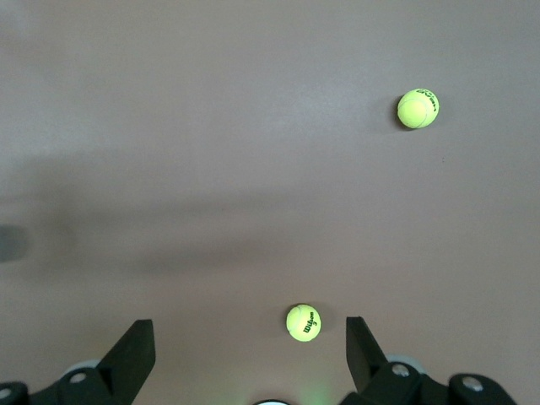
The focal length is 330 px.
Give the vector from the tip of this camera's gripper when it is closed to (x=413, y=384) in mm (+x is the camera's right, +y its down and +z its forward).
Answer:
(53, -5, -66)

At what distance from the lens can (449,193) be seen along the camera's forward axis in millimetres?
629

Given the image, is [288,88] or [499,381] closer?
[288,88]

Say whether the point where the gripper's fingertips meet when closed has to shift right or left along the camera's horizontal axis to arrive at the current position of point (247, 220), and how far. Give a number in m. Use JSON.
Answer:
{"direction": "left", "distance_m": 0.037}

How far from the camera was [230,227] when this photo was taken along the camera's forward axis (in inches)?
25.61

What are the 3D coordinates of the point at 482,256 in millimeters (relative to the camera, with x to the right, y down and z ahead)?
(422, 107, 650)

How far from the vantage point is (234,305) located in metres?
0.679

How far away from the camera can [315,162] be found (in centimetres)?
62.4

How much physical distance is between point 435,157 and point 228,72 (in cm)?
42.1

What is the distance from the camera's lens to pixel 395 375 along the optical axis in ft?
0.333

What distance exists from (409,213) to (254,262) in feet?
1.057

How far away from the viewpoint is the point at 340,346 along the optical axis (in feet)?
2.270

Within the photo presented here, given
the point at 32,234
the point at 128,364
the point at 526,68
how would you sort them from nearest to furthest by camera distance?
1. the point at 128,364
2. the point at 526,68
3. the point at 32,234

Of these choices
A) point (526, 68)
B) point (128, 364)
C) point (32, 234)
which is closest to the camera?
point (128, 364)

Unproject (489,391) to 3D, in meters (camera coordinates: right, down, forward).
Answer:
(0.062, 0.053, 0.092)

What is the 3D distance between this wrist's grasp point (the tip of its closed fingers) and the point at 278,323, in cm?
55.6

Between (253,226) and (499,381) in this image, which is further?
(499,381)

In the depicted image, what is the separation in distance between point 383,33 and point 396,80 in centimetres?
8.6

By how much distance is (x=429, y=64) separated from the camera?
23.12 inches

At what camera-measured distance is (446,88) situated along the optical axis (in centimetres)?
59.4

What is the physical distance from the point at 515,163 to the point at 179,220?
65.9 cm

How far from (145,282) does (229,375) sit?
272 millimetres

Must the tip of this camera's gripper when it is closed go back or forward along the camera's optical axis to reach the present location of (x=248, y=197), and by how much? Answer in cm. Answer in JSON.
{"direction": "forward", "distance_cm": 47.5}

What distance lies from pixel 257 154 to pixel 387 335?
46.4cm

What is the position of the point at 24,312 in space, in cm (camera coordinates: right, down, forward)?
(-52.8, 23.3, 69.1)

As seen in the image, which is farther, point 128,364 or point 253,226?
point 253,226

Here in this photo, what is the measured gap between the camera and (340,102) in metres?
0.603
